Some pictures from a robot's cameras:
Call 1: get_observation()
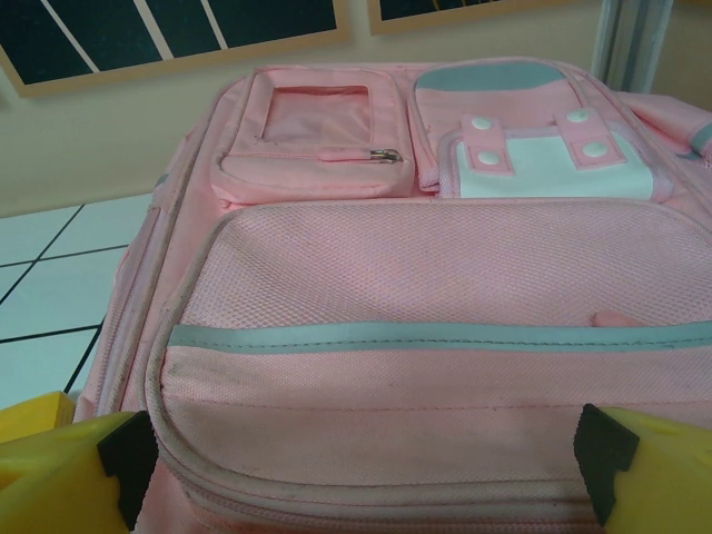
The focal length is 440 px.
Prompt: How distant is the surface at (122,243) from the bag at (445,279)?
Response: 313 mm.

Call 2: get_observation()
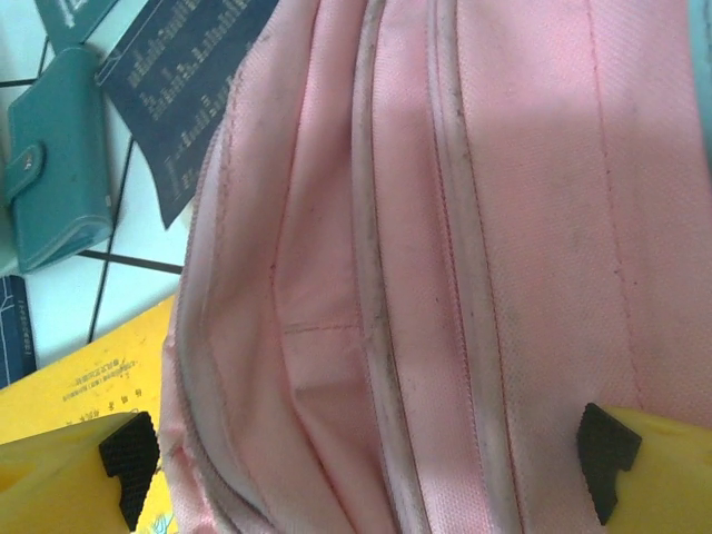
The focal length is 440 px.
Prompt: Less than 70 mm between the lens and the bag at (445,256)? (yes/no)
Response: No.

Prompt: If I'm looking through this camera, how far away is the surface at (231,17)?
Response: 195 mm.

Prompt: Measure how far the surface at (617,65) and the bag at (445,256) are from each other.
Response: 53 mm.

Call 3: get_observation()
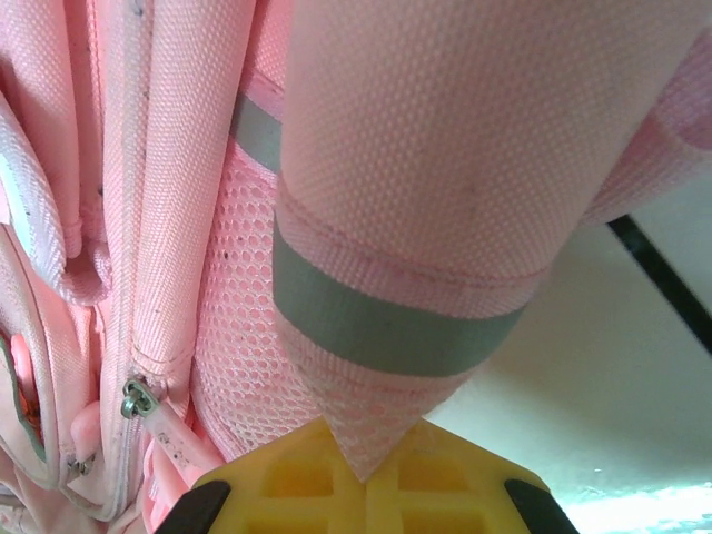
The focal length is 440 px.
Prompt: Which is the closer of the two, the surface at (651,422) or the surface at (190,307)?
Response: The surface at (651,422).

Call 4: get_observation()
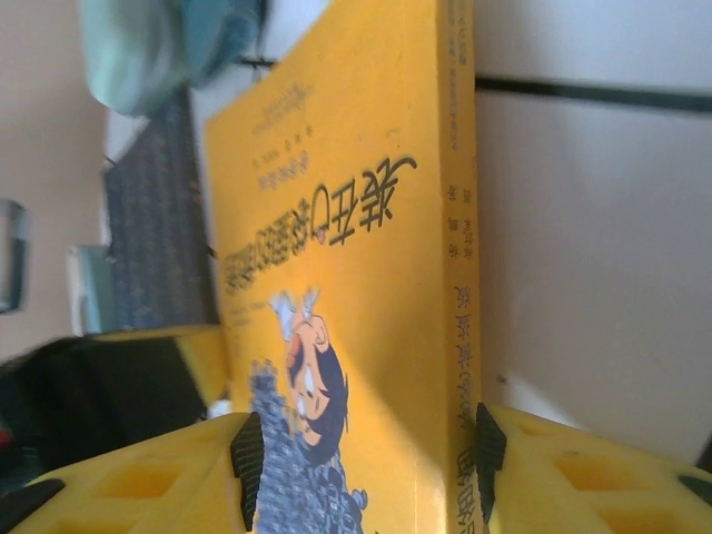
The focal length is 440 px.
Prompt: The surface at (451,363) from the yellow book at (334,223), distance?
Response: 50 mm.

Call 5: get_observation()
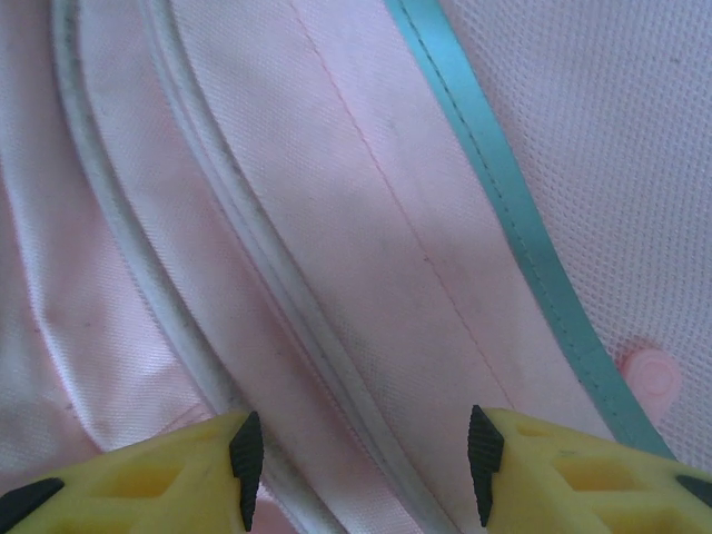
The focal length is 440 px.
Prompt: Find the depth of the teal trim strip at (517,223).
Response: 103 mm.

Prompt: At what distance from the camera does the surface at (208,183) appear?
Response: 101 mm.

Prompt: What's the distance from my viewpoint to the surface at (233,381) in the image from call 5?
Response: 105 mm.

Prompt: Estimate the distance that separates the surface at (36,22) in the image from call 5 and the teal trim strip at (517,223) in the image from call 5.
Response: 119 mm.

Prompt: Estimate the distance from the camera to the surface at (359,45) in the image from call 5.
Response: 99 mm.

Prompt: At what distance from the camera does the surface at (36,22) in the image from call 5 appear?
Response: 98 mm.

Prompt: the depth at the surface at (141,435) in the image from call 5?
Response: 106 mm.

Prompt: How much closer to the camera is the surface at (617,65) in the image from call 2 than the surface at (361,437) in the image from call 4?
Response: 23 mm.

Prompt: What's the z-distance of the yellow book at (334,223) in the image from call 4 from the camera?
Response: 120 mm.

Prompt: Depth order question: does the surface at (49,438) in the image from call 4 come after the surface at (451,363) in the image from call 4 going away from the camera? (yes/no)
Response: Yes.

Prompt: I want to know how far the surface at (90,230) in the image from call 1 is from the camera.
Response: 406 mm.

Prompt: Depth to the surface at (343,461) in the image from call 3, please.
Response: 68 mm.

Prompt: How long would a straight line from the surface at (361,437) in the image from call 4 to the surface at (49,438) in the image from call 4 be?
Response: 107 mm.

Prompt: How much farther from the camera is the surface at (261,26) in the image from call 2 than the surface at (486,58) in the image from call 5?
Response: 86 mm.

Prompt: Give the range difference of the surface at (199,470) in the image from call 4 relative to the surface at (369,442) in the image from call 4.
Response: -44 mm.

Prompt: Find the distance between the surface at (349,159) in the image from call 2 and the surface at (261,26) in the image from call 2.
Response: 106 mm.

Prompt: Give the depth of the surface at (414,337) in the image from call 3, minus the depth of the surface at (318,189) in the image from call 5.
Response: -39 mm.

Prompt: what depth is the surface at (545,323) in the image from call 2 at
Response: 91 mm.

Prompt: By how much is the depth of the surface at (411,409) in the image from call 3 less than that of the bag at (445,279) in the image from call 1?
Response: 111 mm.

